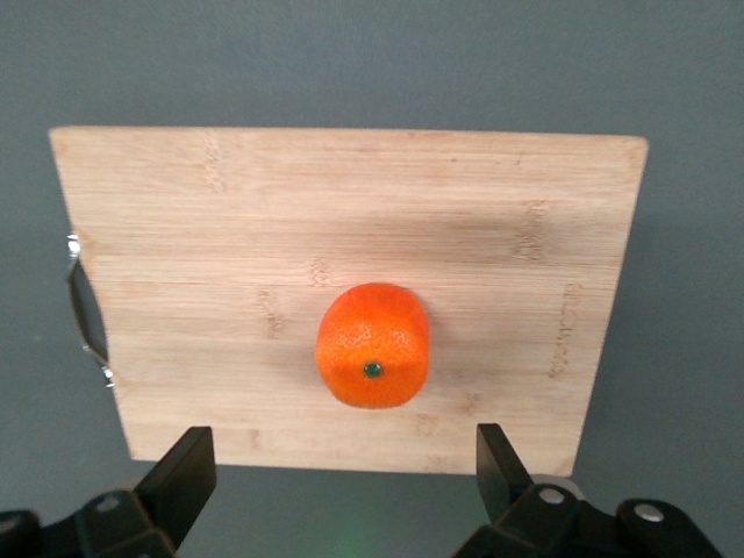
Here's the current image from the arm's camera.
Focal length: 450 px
When sorting by increasing size, is it an error if the wooden board located at (x=223, y=235) comes later than the orange located at (x=373, y=331)?

no

In a largest-first ranking, would it be wrong to place the wooden board located at (x=223, y=235) ahead of the orange located at (x=373, y=331)?

no

